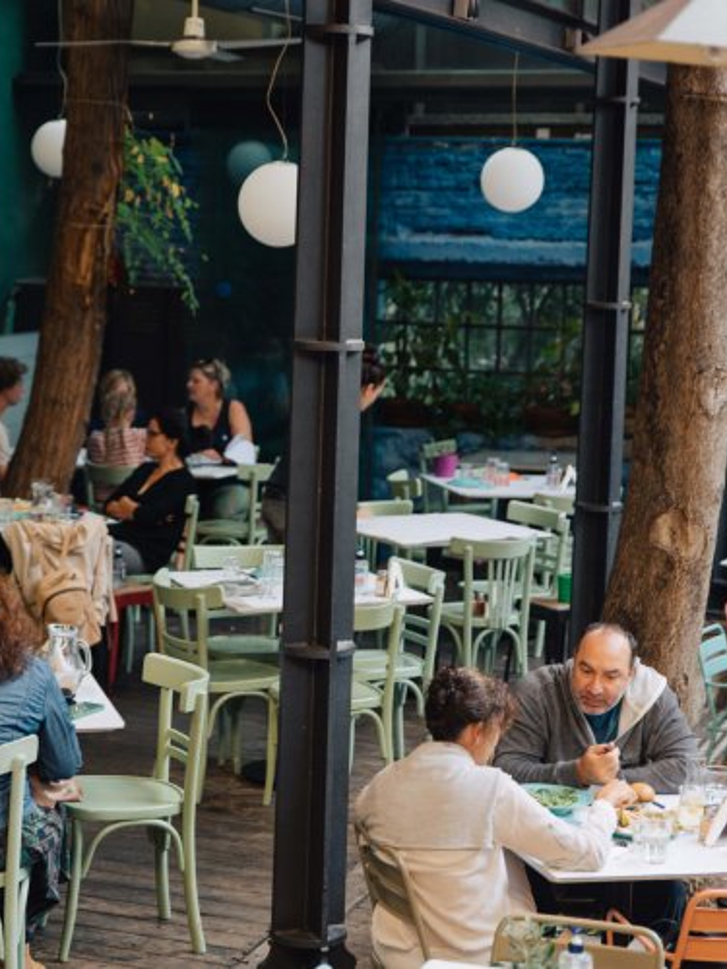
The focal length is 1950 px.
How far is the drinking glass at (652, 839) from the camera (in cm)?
512.1
